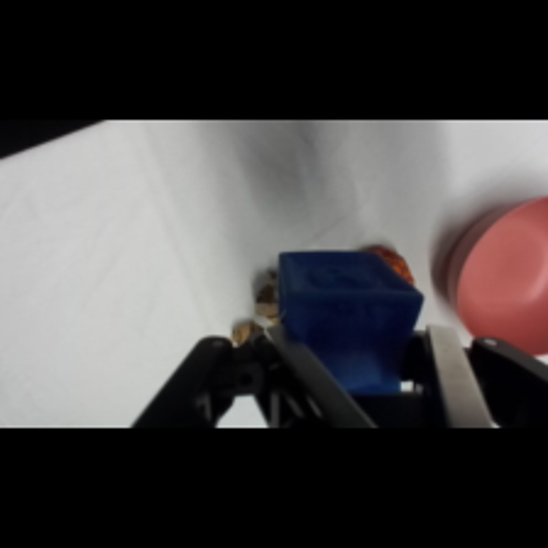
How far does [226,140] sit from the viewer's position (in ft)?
1.066

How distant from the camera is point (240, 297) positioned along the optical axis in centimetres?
37.8

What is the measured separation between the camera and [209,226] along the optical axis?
13.87 inches

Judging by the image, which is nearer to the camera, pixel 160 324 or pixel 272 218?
pixel 272 218

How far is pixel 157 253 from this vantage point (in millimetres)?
363

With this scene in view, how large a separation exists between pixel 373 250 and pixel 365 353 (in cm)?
25.1

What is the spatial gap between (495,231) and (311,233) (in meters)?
0.210

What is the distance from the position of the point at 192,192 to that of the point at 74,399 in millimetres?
351

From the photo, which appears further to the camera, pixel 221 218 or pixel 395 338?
pixel 221 218

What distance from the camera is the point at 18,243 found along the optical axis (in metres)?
0.363

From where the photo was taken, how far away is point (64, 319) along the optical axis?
39.2 centimetres

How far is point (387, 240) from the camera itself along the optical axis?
13.86 inches

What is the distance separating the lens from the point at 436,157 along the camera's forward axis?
325 millimetres

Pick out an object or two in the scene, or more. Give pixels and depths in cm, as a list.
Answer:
- blue cube (348, 316): 11.2 cm

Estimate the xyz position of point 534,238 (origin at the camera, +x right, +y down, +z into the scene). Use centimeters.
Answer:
(30.0, -4.5, 34.2)

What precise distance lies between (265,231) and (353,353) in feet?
0.833

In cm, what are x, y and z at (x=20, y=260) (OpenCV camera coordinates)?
(-31.8, -2.1, 37.0)

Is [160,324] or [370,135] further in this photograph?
[160,324]
